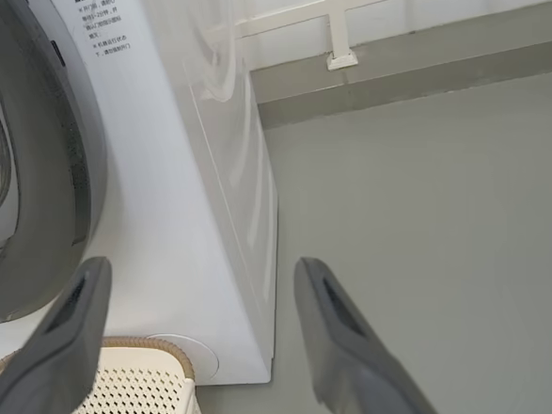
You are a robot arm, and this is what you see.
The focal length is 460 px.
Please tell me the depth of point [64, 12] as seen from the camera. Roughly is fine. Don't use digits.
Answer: thirty-three centimetres
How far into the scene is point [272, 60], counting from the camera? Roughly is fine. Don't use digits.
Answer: one hundred forty-five centimetres
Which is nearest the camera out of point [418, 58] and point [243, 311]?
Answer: point [243, 311]
